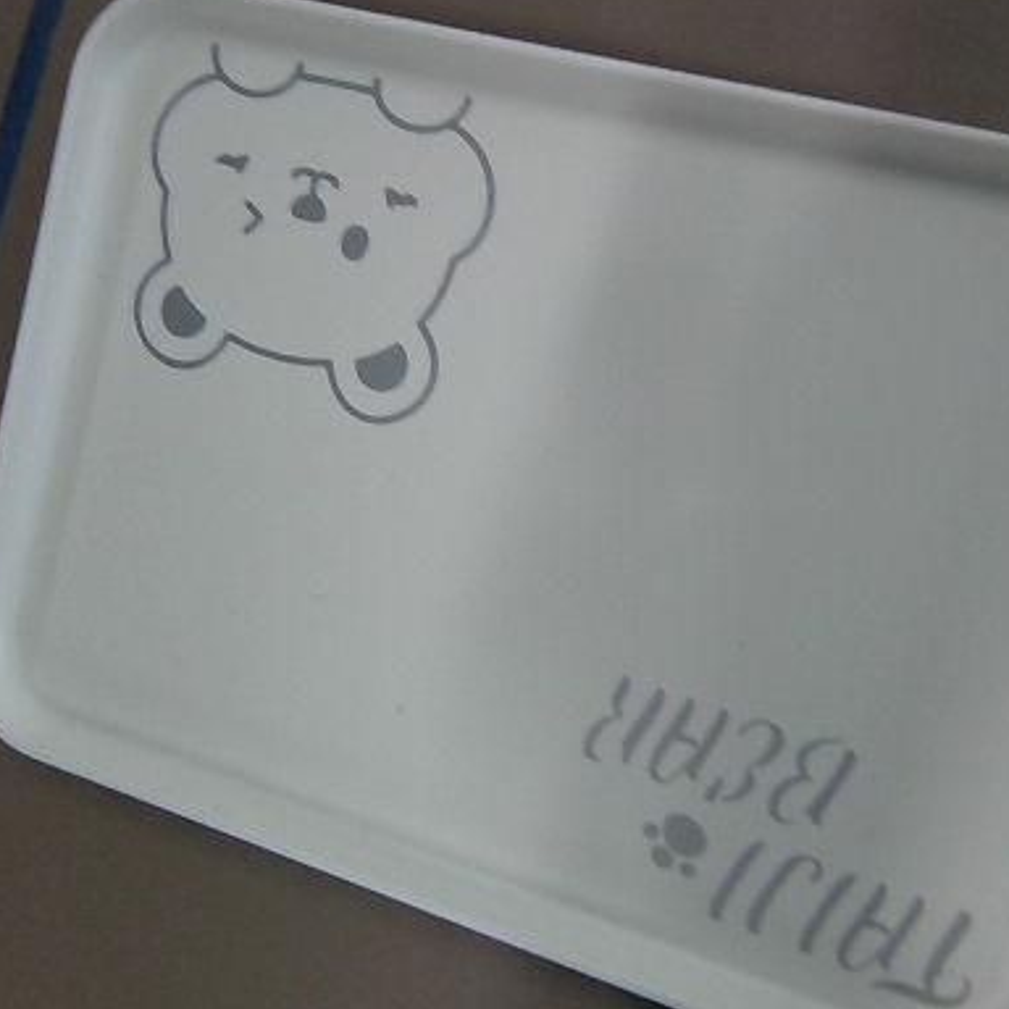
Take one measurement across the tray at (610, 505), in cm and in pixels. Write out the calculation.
Real span ≈ 22.4 cm
Opposite edges: (515, 942), (693, 78)
Span in pixels = sqrt((693 - 515)^2 + (942 - 78)^2) = 882 px
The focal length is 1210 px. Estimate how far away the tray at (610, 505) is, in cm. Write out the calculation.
Distance = focal length * real span / span in pixels = 1210 * 22.4 / 882 = 30.7 cm
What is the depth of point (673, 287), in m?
0.308
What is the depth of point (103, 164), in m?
0.346
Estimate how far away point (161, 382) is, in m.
0.345
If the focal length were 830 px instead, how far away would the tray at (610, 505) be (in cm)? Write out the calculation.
Distance = focal length * real span / span in pixels = 830 * 22.4 / 882 = 21.1 cm
